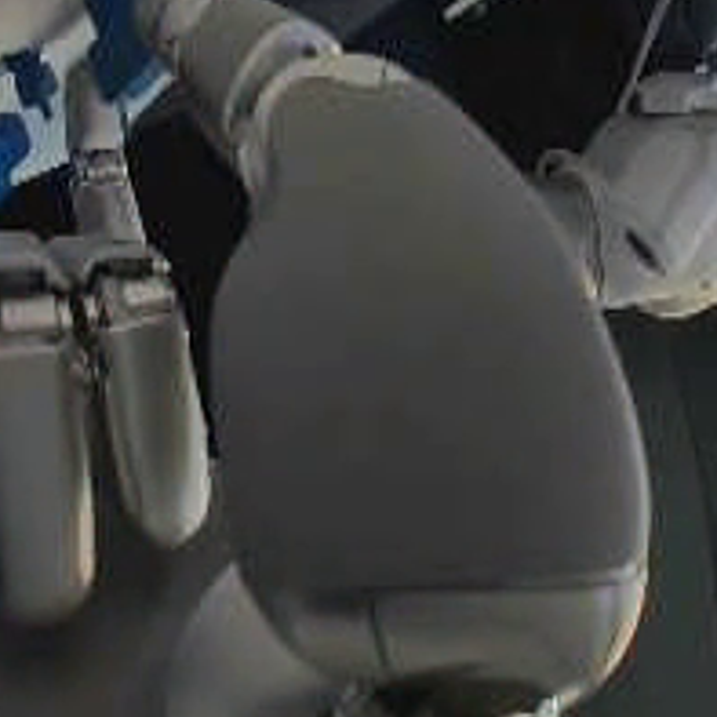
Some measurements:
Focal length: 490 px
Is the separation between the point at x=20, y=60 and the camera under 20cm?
Yes.
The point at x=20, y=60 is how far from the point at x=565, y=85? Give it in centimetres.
Approx. 225.7cm.
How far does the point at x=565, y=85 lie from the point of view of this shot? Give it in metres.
Approx. 1.938m.
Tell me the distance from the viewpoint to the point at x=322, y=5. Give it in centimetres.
Approx. 31.1cm.
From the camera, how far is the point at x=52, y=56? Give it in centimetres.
Approx. 11.9cm.
